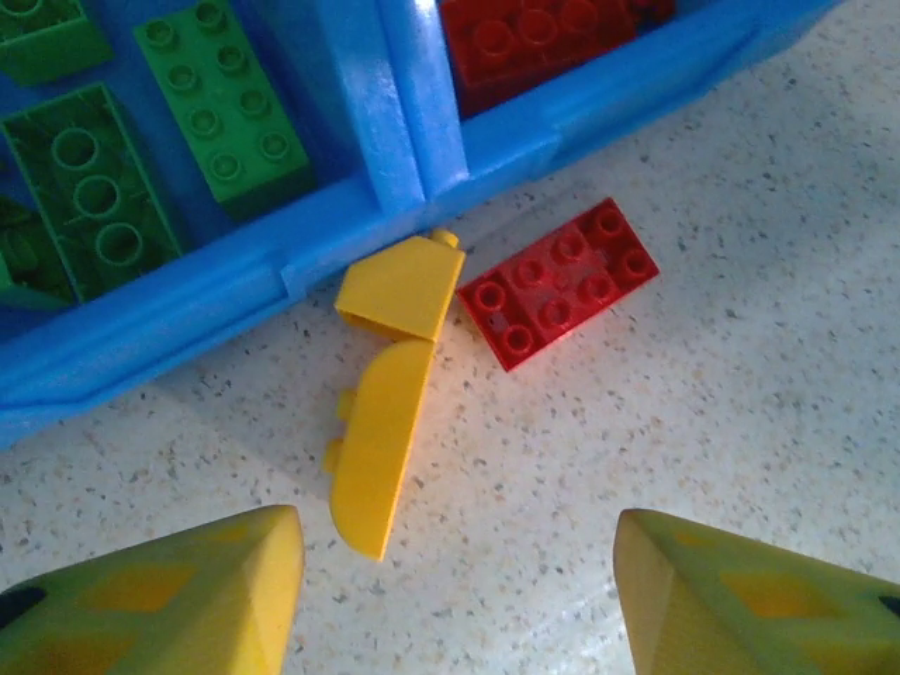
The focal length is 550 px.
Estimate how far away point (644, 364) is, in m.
0.200
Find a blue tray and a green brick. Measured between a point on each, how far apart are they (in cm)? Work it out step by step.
Blue tray: at (357, 69), depth ≈ 10.7 cm
Green brick: at (251, 158), depth ≈ 16.9 cm
Difference in the image plane ≈ 4.4 cm
Depth difference = 16.9 − 10.7 = 6.2 cm
Straight-line distance = √(difference in the image plane² + depth difference²) = √(4.4² + 6.2²) = 7.6 cm
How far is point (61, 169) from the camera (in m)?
0.162
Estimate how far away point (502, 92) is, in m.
0.183
